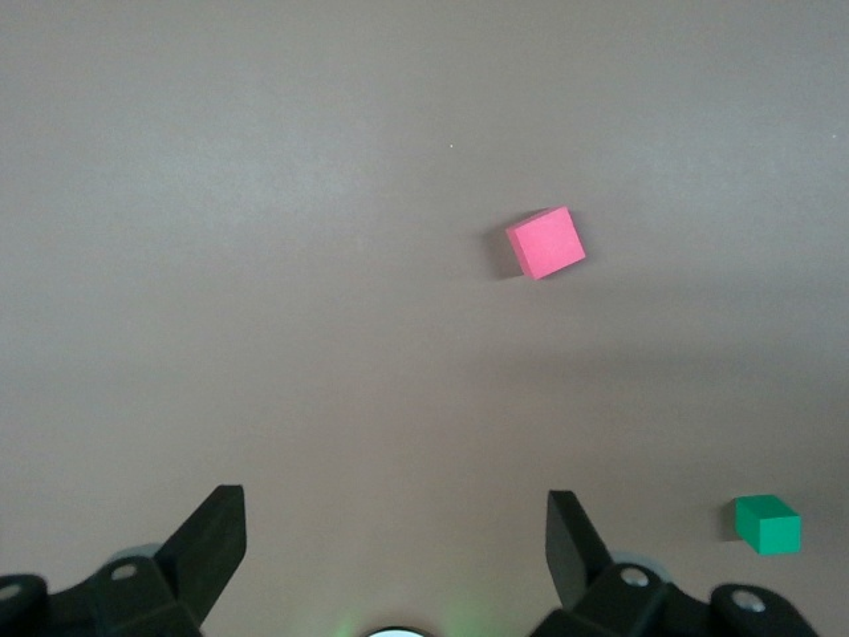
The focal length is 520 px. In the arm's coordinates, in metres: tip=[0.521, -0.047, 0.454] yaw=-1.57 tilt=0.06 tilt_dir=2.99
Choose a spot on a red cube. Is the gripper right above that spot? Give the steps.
Red cube: at (545, 242)
Spot straight below the gripper: (424, 318)
Error right in the picture ≈ 0.132 m
Error up in the picture ≈ 0.087 m
Picture right, in the arm's axes = (cos(yaw), sin(yaw)) = (cos(-1.57), sin(-1.57)) = (0.001, -1.000)
Picture up, in the arm's axes = (-sin(yaw), cos(yaw)) = (1.000, 0.001)
Move = error right × picture right + error up × picture up = 0.132 × (0.001, -1.000) + 0.087 × (1.000, 0.001) = (0.087, -0.132) m
Goal = tip + move = (0.521, -0.047) + (0.087, -0.132) = (0.608, -0.179) m
Length of the move = √(0.087² + (-0.132)²) = 0.158 m
Lined up (within 0.02 m)? 0.158 ≥ 0.02, so no
